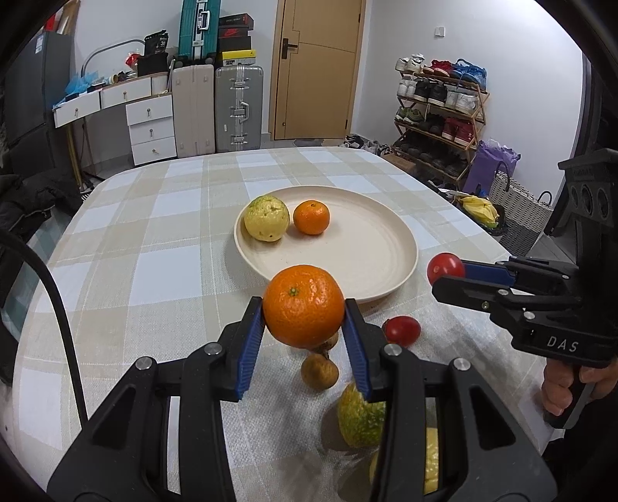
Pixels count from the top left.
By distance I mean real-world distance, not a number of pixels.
Q1. Straight-line distance, the point at (224, 162) to the point at (124, 151)? Tell me briefly.
A1. Best guess: 172.8 cm.

Q2. Measure how far the point at (268, 223) and the woven checked tablecloth near (154, 216) are from each other. Tell me briefly. It may not be in the frame, in which case answer None.
A2. Roughly 20.9 cm.

Q3. Distance, the point at (131, 81) to the point at (445, 327)? Tell me briefly.
A3. Straight line: 194.5 cm.

Q4. In this picture, how far from the camera is the smaller orange? Tell me briefly. It may not be in the frame, in which case answer None.
A4. It's roughly 29.5 cm from the lens.

Q5. Point to a plate, then give the depth in cm. It may not be in the frame, in which case answer None.
A5. (370, 278), 26.1 cm

